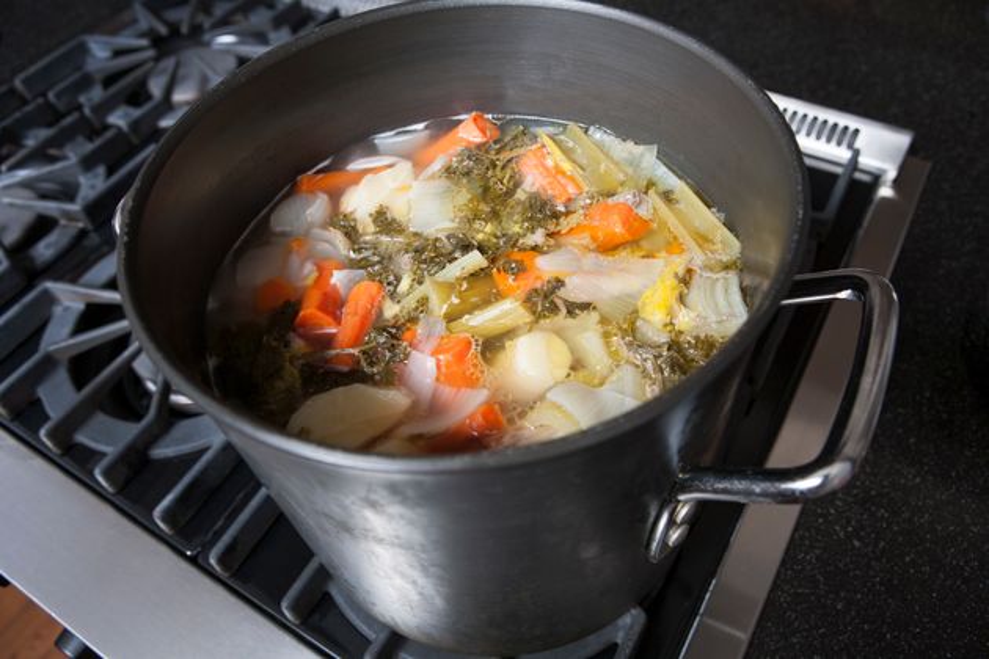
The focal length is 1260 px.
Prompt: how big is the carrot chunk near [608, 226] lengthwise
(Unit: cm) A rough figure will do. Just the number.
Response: 5

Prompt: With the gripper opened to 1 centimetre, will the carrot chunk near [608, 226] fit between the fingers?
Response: No.

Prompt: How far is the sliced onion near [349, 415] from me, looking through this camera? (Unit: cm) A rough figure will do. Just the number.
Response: 57

